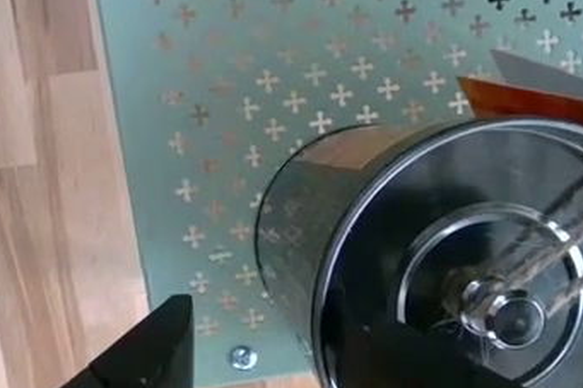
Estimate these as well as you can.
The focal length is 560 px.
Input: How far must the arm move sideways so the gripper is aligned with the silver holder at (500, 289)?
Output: My estimate is 1.7 inches right.
